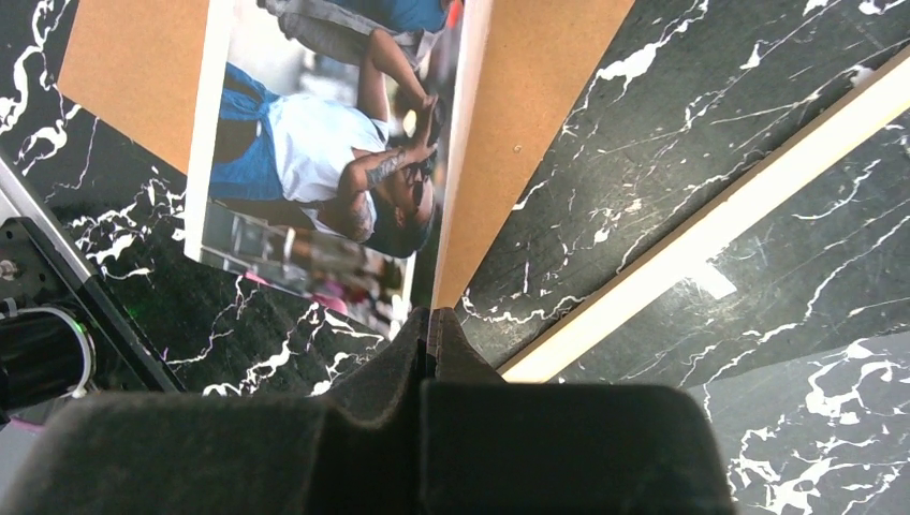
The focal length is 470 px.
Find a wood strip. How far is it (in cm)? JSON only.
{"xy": [874, 104], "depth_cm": 18.9}
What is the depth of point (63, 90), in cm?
30.9
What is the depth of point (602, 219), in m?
0.239
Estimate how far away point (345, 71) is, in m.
0.251
